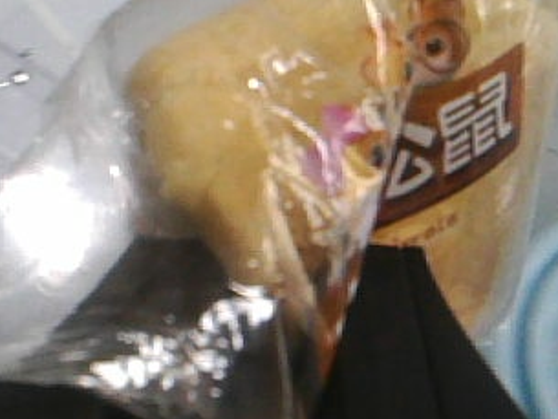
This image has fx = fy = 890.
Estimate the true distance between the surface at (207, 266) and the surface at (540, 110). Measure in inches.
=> ~2.4 in
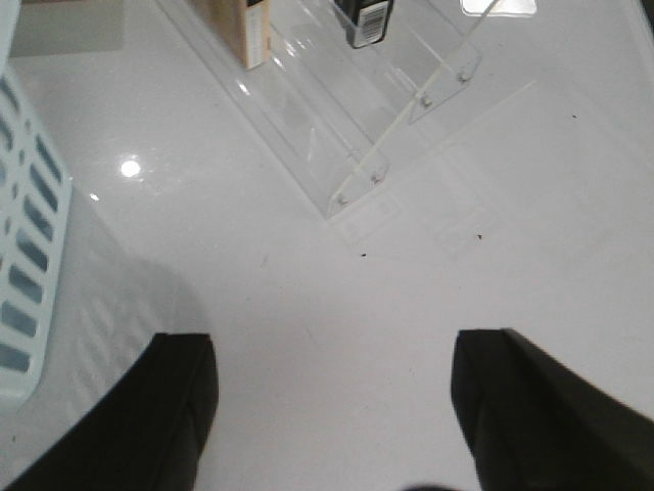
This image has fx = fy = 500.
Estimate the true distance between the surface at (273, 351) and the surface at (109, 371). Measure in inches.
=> ~4.1 in
